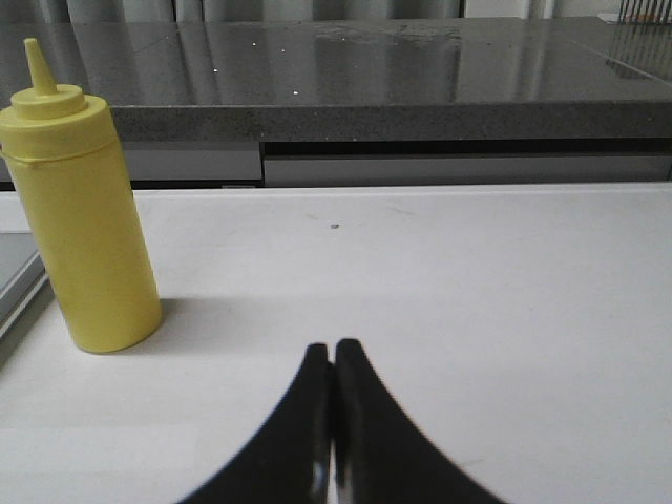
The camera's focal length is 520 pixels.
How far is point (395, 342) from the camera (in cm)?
36.1
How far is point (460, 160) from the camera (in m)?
0.578
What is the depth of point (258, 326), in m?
0.379
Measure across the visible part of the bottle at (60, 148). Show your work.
Physical span: about 19.6 cm
Edges: (26, 40), (125, 347)
Span in pixels = sqrt((125 - 26)^2 + (347 - 40)^2) = 323 px
